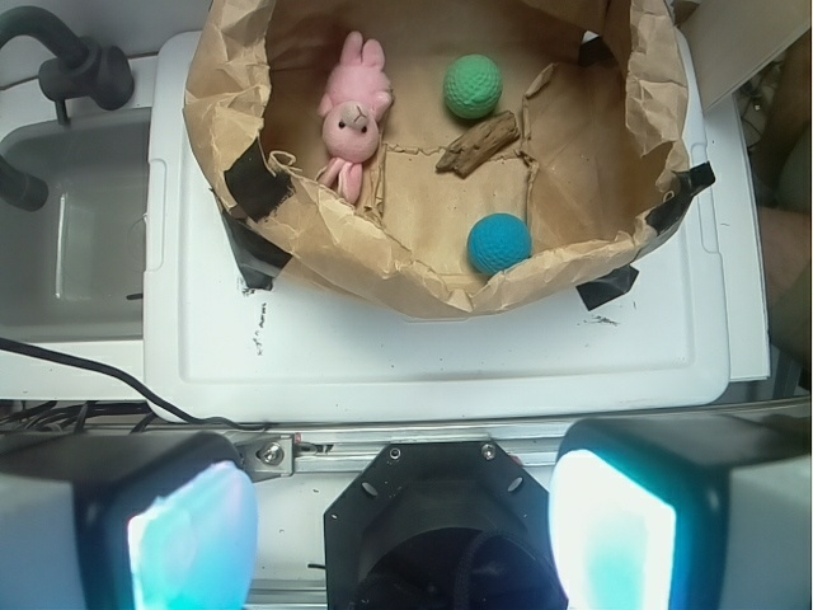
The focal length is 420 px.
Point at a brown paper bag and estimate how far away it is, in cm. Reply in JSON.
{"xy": [600, 153], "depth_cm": 29.1}
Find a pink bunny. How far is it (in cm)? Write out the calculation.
Location: (357, 98)
Opposite edges: (319, 106), (378, 126)
Size in the image = sqrt((378 - 319)^2 + (126 - 106)^2) = 62 px
True size ≈ 4.2 cm
Distance = focal length * true size / size in the image = 420 * 4.2 / 62 = 28.5 cm
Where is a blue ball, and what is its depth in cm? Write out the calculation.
Location: (501, 235)
Opposite edges: (469, 256), (527, 227)
Size in the image = sqrt((527 - 469)^2 + (256 - 227)^2) = 65 px
True size ≈ 4.0 cm
Distance = focal length * true size / size in the image = 420 * 4.0 / 65 = 25.8 cm
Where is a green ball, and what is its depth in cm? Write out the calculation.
Location: (473, 83)
Opposite edges: (473, 55), (473, 118)
Size in the image = 118 - 55 = 63 px
True size ≈ 3.9 cm
Distance = focal length * true size / size in the image = 420 * 3.9 / 63 = 26.0 cm
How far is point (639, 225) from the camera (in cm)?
16.7
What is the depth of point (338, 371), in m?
0.286
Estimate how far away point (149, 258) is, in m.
0.295
